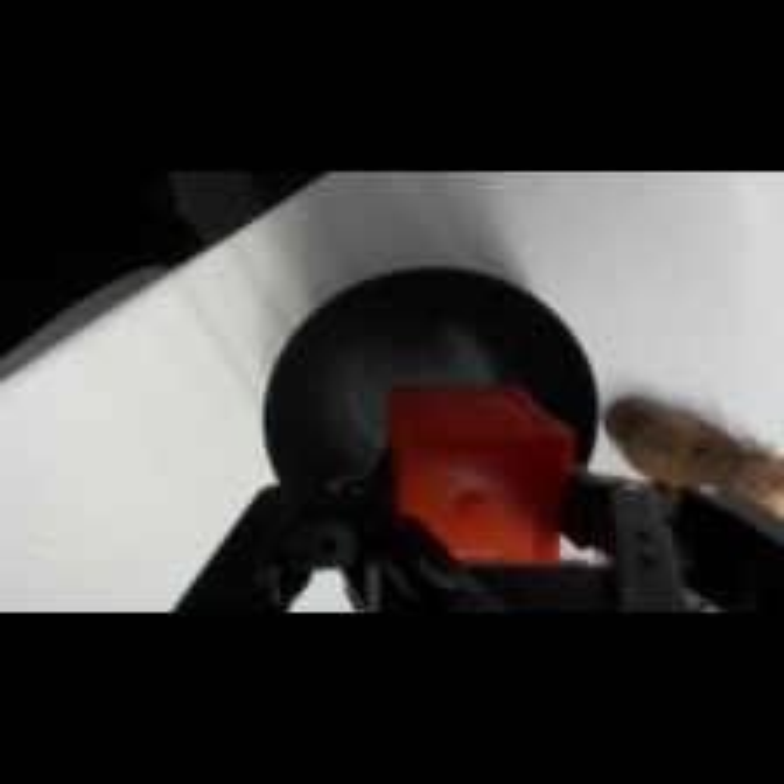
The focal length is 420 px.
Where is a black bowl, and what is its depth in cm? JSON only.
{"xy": [330, 383], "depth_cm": 26.7}
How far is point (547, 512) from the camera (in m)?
0.131
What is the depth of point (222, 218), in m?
1.095
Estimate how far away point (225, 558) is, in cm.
8.7
